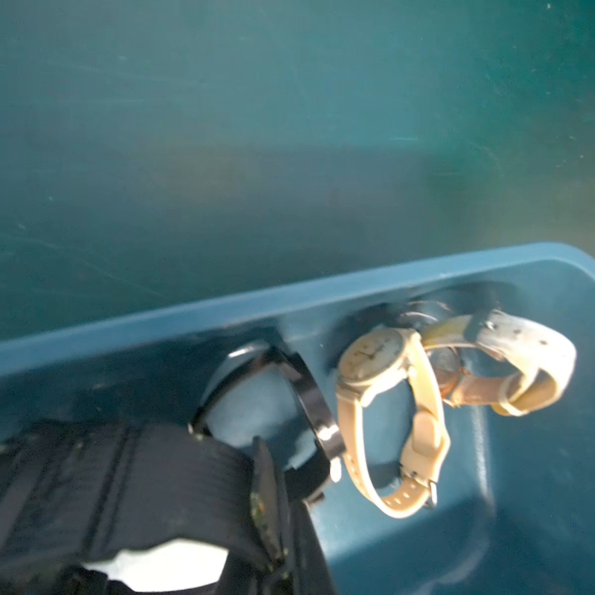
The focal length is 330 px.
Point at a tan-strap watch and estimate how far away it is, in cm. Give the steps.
Location: (385, 358)
Edge pixels: (372, 331), (410, 515)
Size in pixels = sqrt((410 - 372)^2 + (515 - 331)^2) = 188 px
Actual size ≈ 8.0 cm
Distance = focal length * actual size / size in pixels = 330 * 8.0 / 188 = 14.0 cm
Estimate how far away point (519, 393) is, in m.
0.12
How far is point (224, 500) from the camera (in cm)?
8.2
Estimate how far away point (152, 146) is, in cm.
12.3
